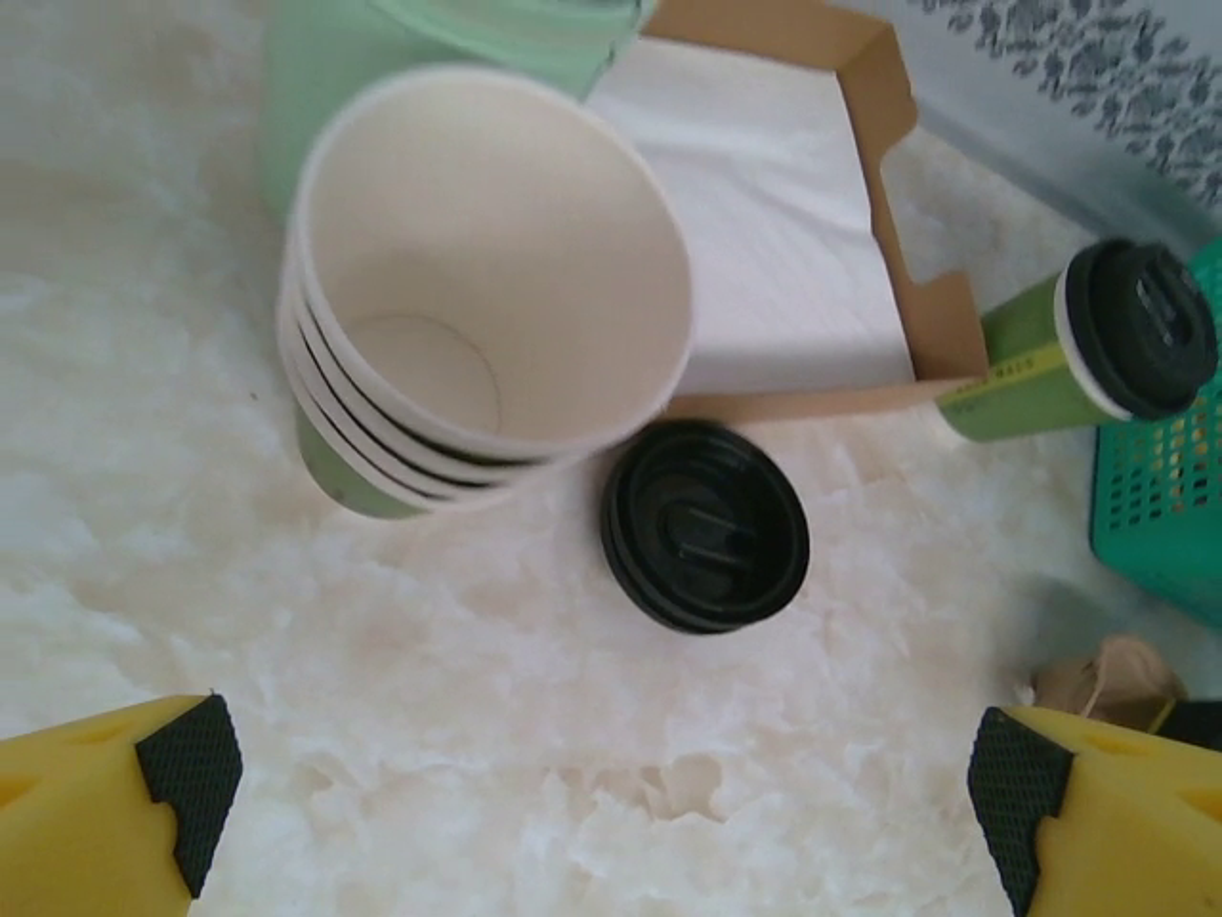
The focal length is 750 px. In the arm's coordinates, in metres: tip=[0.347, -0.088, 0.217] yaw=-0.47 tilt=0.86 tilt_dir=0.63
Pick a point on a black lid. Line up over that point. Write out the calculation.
Black lid: at (707, 539)
Spot straight below the gripper: (341, 703)
Gap right in the picture ~ 0.140 m
Gap up in the picture ~ 0.067 m
Picture right, in the arm's axes = (cos(yaw), sin(yaw)) = (cos(-0.47), sin(-0.47)) = (0.892, -0.453)
Picture up, in the arm's axes = (-sin(yaw), cos(yaw)) = (0.453, 0.892)
Move = gap right * picture right + gap up * picture up = 0.140 * (0.892, -0.453) + 0.067 * (0.453, 0.892) = (0.155, -0.004) m
Goal = tip + move = (0.347, -0.088) + (0.155, -0.004) = (0.502, -0.092) m
Length of the move = sqrt(0.155**2 + (-0.004)**2) = 0.155 m
Lined up before the move (within 0.02 m)? 0.155 >= 0.02, so no
